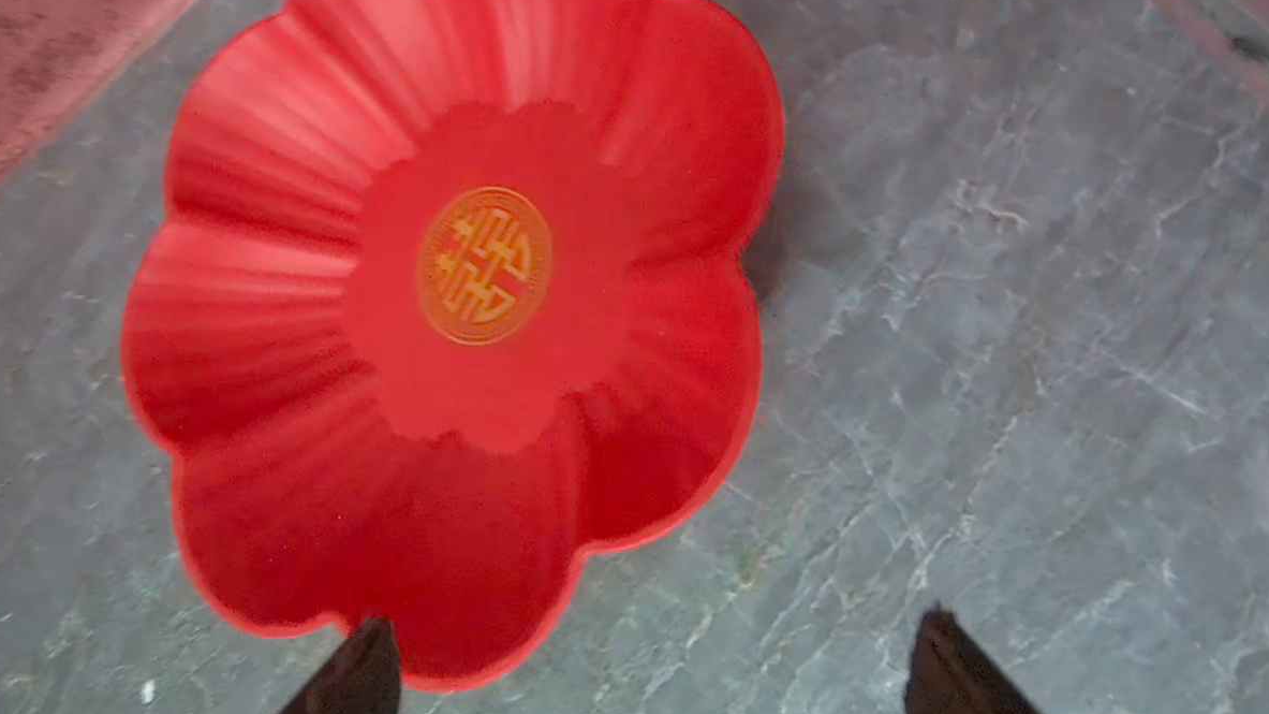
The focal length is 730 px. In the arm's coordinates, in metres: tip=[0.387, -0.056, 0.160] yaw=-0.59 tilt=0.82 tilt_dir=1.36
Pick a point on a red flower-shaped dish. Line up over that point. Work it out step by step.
Red flower-shaped dish: at (475, 273)
Spot straight below the gripper: (812, 553)
Error right in the picture ~ -0.126 m
Error up in the picture ~ 0.095 m
Picture right, in the arm's axes = (cos(yaw), sin(yaw)) = (cos(-0.59), sin(-0.59)) = (0.831, -0.556)
Picture up, in the arm's axes = (-sin(yaw), cos(yaw)) = (0.556, 0.831)
Move = error right * picture right + error up * picture up = -0.126 * (0.831, -0.556) + 0.095 * (0.556, 0.831) = (-0.052, 0.149) m
New position = tip + move = (0.387, -0.056) + (-0.052, 0.149) = (0.335, 0.093) m
Length of the move = sqrt((-0.052)**2 + 0.149**2) = 0.158 m
Already lined up (within 0.02 m)? 0.158 >= 0.02, so no
